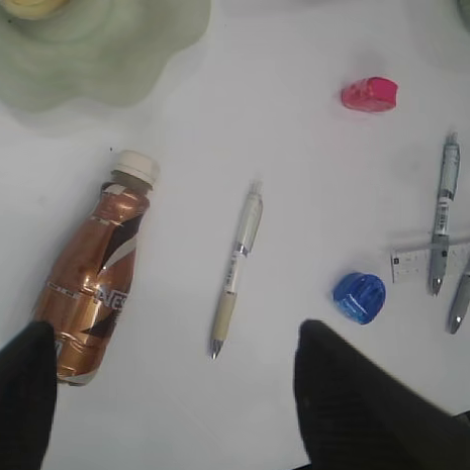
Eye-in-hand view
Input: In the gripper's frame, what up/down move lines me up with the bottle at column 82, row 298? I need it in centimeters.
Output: 8.9 down
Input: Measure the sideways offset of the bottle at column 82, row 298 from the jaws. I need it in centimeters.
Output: 5.9 left
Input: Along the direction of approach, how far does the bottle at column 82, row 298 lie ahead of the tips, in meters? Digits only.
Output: 0.186
